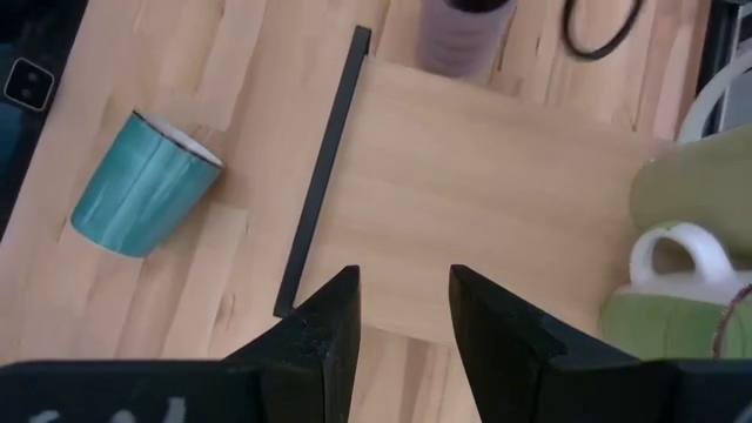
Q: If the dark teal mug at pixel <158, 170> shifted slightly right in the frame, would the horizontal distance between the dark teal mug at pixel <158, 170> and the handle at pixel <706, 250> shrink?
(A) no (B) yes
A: B
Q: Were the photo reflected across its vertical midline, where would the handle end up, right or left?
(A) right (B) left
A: B
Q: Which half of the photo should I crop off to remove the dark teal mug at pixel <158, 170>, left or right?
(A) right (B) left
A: B
